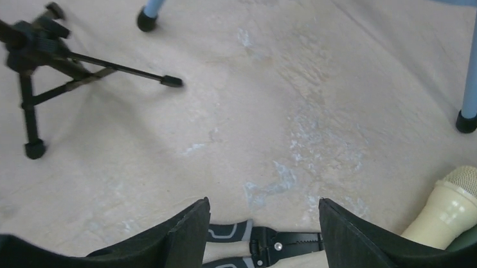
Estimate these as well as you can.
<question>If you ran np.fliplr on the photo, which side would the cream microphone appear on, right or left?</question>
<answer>left</answer>
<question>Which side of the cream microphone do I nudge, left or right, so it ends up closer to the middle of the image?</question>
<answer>right</answer>
